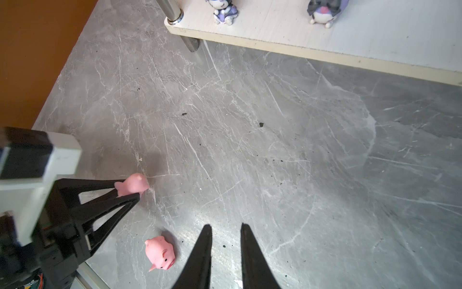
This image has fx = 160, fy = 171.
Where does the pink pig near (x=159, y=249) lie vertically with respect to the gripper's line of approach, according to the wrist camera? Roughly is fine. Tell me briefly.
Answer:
6 inches down in the tool frame.
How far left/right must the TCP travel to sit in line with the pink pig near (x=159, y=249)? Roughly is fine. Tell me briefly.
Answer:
For the pink pig near (x=159, y=249): 4 inches to the left.
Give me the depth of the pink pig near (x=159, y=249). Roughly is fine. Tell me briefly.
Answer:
About 9 inches from the camera.
